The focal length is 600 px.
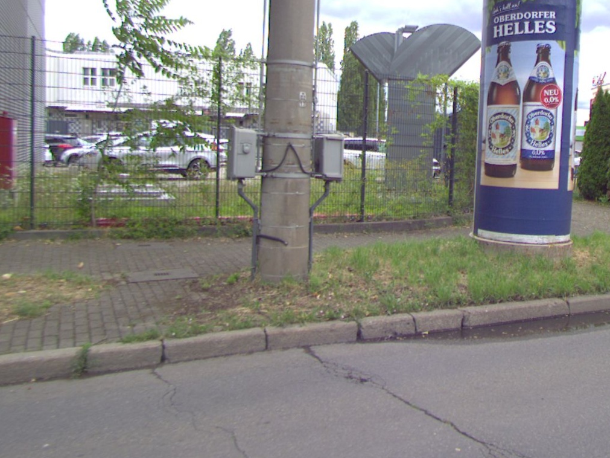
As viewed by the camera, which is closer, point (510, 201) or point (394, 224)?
point (510, 201)

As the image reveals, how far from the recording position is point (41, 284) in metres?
6.28

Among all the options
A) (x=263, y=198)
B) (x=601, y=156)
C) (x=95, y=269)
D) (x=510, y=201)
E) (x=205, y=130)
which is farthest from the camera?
(x=601, y=156)

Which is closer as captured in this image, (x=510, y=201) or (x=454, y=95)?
(x=510, y=201)

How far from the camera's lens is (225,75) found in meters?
9.28

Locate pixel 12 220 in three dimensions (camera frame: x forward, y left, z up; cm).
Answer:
(903, 403, 15)

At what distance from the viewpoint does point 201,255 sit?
7.96 meters

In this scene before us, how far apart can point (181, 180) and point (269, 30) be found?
423 centimetres

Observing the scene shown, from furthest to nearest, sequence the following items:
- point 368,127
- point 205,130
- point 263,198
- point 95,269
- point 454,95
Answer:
point 454,95 > point 368,127 > point 205,130 > point 95,269 > point 263,198

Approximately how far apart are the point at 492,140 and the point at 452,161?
382 centimetres

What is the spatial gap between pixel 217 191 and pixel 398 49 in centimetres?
629

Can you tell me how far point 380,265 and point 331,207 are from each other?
3841 millimetres

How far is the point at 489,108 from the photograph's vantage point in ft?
25.5

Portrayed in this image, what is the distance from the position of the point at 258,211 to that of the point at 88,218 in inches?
141

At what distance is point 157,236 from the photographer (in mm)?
9111

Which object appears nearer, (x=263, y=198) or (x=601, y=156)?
(x=263, y=198)

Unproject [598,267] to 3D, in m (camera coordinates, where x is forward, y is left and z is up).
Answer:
(6.97, -3.58, -0.48)

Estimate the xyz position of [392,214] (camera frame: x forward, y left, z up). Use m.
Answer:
(10.92, -1.62, 0.26)

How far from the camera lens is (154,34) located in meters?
9.14

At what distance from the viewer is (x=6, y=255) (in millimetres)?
7701

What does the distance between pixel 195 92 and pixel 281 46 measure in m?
3.43

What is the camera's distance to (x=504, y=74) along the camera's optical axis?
296 inches

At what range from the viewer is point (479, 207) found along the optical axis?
26.5 feet
